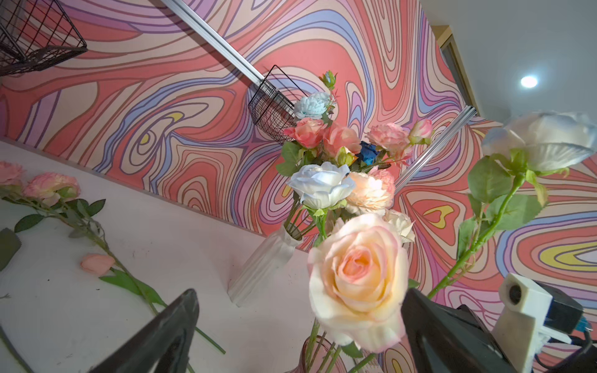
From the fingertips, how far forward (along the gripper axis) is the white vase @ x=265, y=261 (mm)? Approx. 317 millimetres
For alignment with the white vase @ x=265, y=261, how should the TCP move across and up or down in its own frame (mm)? Left 82 millimetres and down 304 millimetres
